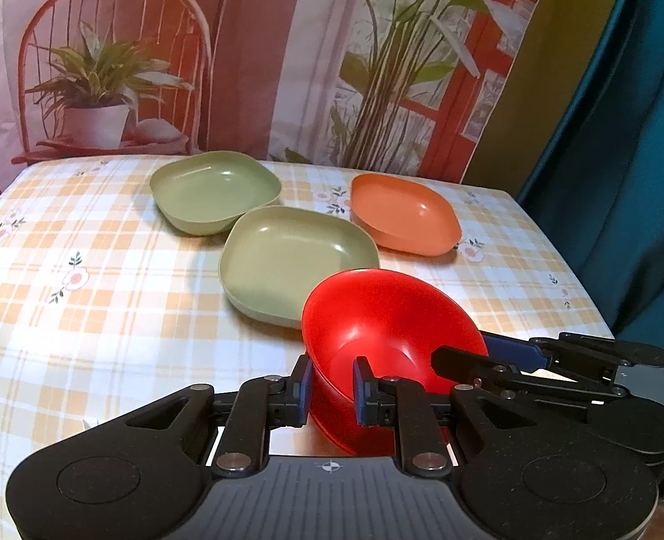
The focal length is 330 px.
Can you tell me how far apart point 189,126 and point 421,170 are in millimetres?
406

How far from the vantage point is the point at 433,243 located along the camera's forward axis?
0.356 m

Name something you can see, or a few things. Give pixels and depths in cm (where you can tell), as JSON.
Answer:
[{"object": "table", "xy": [92, 296], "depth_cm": 23.5}, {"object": "orange square plate", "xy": [404, 213], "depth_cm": 41.2}, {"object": "teal curtain", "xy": [628, 162]}, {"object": "red round bowl", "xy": [392, 322], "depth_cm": 20.5}]

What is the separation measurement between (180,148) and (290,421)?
1.739 ft

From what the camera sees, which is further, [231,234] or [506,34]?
[506,34]

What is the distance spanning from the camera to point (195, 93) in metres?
0.426

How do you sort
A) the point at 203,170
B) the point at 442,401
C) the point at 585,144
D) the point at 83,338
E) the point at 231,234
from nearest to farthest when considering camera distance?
the point at 442,401 < the point at 83,338 < the point at 231,234 < the point at 203,170 < the point at 585,144

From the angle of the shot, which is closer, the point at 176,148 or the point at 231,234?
the point at 231,234

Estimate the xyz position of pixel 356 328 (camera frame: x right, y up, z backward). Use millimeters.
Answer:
(15, -36, -200)

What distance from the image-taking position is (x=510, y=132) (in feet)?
1.801

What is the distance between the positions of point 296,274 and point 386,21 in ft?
1.279

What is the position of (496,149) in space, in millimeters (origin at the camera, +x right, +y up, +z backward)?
(322, 239, -568)

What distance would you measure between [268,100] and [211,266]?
308 millimetres

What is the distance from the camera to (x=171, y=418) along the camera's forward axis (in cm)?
7.5

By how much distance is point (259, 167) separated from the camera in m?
0.379

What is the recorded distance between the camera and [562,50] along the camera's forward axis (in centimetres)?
41.2

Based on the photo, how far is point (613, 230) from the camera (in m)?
0.367

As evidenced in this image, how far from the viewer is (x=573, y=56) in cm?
42.0
